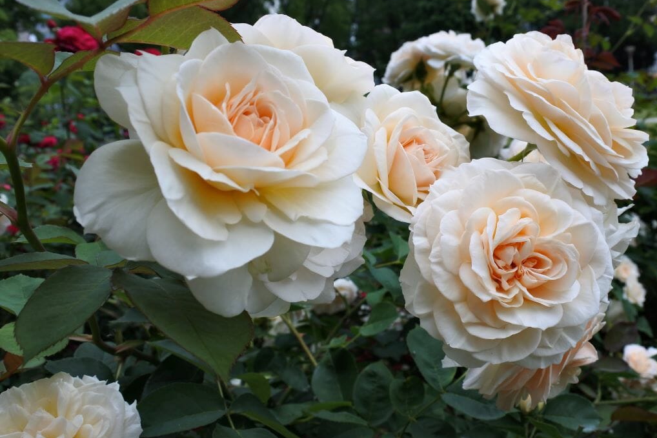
Can you tell how far the outer rose petal at (x=117, y=197) is from the camera? A rough figure will do.
Answer: ~9 in
i need the depth for the point at (x=600, y=139)
A rough figure will do.
Answer: ~12 in
Tell me the distance from the camera to the layered petal rosette at (x=226, y=174). A rough figure will do.
Answer: ~9 in
how far apart the red rose at (x=73, y=39) and the outer rose petal at (x=117, y=197)
A rough figure will do.
Answer: ~28 in
How much farther into the scene does the red rose at (x=73, y=39) lie than the point at (x=355, y=90)? A rough figure will do.
Answer: ~22 in
Given 4 in, is the point at (x=215, y=343) nearer the camera than that?
Answer: No
